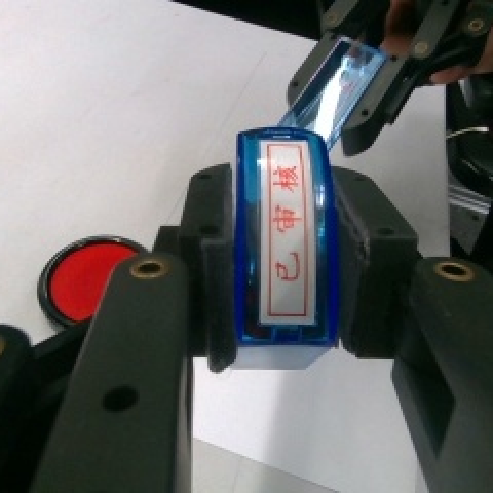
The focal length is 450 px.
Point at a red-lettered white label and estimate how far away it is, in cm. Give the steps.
Location: (286, 274)
Endpoints: (287, 142), (287, 323)
Span in the image = 323 - 142 = 181 px
Physical span: about 4.3 cm
Depth = focal length * physical span / span in the image = 450 * 4.3 / 181 = 10.7 cm
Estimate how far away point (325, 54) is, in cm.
19.2
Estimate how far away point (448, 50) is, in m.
0.182
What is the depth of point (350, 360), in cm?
25.9
